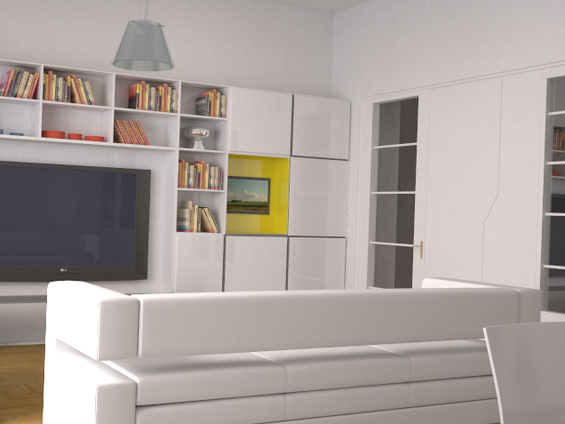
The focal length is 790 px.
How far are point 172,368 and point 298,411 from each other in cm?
66

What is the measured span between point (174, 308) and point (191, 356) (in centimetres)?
49

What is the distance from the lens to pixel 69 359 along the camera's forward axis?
145 inches

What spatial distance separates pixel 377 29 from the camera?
8239mm

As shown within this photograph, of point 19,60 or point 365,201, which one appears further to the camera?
point 365,201

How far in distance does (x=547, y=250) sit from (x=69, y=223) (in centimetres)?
414

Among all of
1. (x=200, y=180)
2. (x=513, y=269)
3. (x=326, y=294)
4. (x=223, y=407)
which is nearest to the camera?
(x=223, y=407)

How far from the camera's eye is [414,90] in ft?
25.3

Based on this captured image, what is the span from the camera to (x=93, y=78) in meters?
7.36

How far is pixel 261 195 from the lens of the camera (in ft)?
27.4

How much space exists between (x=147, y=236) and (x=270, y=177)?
1.56m

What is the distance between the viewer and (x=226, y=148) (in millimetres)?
7822

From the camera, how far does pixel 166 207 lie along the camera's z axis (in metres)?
7.68

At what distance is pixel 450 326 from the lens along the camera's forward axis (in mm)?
4212

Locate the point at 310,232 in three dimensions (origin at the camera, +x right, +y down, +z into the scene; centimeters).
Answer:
(29, 21, 833)

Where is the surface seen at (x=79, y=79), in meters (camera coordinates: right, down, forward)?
(-1.85, -1.21, 7.06)

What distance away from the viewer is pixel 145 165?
301 inches

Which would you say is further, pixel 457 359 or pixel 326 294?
pixel 457 359

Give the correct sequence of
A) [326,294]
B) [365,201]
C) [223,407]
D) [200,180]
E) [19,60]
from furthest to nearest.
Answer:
[365,201]
[200,180]
[19,60]
[326,294]
[223,407]

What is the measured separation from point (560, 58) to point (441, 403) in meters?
3.30

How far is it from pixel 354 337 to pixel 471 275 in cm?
340

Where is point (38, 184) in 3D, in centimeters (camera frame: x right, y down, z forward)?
(-222, -25, 702)

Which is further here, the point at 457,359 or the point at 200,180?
the point at 200,180
